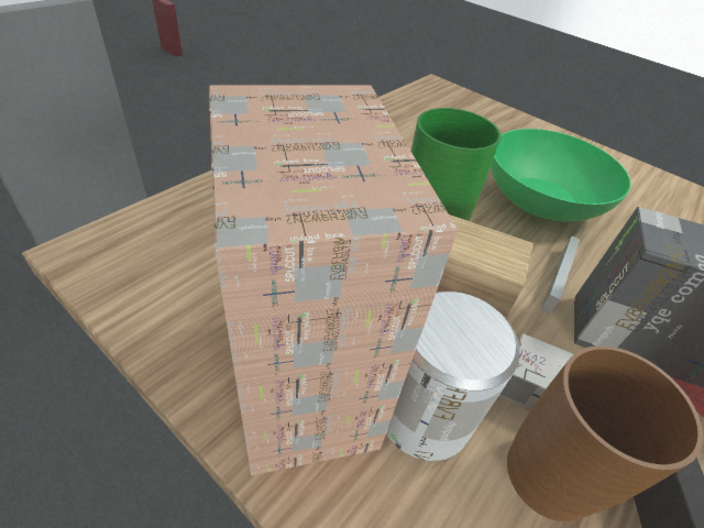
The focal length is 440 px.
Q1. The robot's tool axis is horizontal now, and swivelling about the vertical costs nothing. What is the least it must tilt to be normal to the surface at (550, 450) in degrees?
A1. 1°

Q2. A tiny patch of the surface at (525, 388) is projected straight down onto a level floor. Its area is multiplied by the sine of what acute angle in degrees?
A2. 0°

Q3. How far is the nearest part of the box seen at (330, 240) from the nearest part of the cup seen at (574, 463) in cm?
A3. 9 cm

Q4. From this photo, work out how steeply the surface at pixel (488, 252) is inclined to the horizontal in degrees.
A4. 0°

